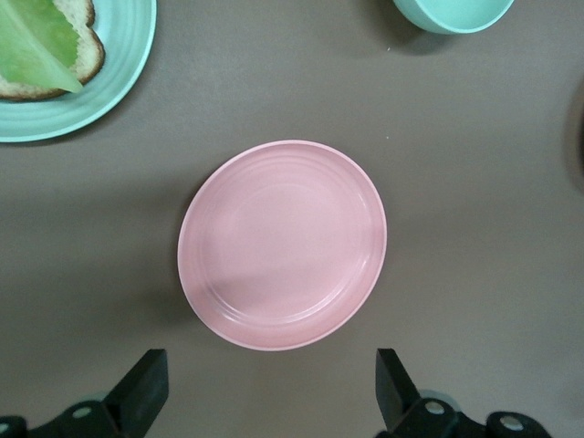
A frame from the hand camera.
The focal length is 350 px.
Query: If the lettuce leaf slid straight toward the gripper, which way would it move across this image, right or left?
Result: Right
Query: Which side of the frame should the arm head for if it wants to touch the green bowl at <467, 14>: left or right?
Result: Right
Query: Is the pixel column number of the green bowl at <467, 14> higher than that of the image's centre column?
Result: Yes
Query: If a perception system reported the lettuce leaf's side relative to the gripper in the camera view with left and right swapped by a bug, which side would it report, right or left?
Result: Right
